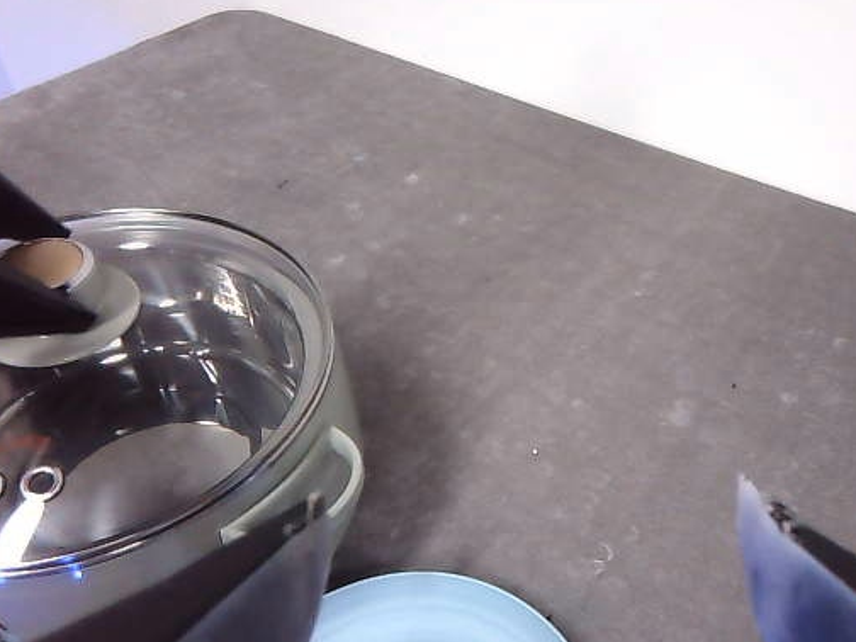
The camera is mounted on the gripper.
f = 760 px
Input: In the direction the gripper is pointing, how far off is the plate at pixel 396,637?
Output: Looks like 228mm.
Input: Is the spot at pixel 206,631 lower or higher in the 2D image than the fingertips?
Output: In the 2D image, the spot at pixel 206,631 appears lower than the fingertips.
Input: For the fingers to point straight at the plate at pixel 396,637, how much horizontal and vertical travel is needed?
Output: About 79mm to the left and 222mm down.
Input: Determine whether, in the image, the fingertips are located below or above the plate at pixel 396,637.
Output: In the image, the fingertips are above the plate at pixel 396,637.
